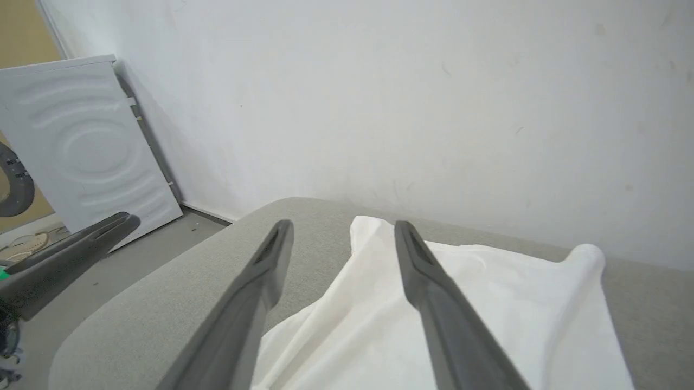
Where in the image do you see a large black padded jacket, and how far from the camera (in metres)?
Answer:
not in the image
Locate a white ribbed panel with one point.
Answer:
(81, 146)
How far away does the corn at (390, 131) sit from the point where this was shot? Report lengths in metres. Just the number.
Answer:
no corn in this image
